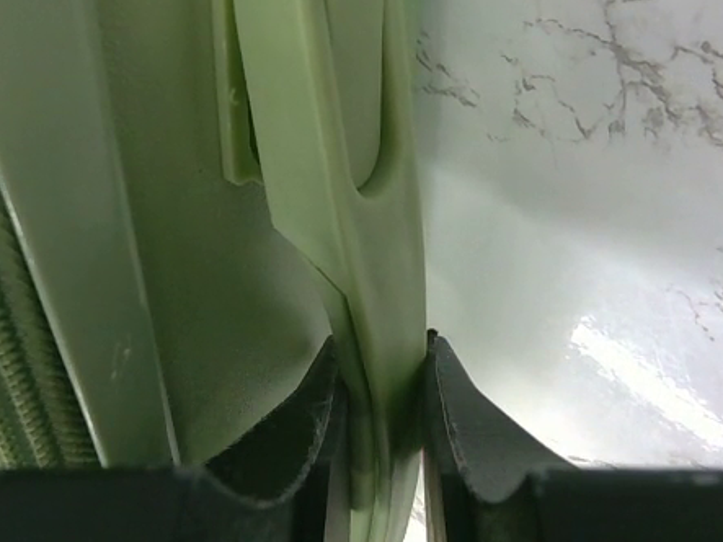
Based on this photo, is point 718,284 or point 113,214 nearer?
point 113,214

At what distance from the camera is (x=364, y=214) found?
116mm

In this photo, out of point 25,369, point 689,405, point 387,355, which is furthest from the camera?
point 689,405

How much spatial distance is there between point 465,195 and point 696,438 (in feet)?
0.293

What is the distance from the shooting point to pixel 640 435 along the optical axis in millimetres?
176

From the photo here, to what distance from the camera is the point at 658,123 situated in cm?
13.2

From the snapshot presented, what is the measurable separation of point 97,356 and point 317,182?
46mm

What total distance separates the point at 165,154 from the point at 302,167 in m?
0.023

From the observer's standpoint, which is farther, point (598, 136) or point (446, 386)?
point (598, 136)

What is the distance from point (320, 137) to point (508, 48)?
2.55 inches

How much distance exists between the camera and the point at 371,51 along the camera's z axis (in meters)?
0.108

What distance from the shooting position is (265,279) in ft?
0.454

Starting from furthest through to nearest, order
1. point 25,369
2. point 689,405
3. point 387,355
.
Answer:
point 689,405 → point 387,355 → point 25,369

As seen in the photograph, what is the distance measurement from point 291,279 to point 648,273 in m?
0.085

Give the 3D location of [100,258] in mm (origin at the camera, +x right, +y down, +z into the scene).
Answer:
(-40, -2, 101)

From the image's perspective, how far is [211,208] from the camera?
122 millimetres

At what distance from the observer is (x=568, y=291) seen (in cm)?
16.8

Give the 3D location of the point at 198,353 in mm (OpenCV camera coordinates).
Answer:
(-32, 16, 128)

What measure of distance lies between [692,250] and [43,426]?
13.4 centimetres

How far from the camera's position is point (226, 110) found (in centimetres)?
11.4

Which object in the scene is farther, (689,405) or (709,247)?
(689,405)

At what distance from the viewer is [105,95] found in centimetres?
9.7

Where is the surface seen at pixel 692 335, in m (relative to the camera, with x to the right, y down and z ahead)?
(0.081, 0.016, 0.151)
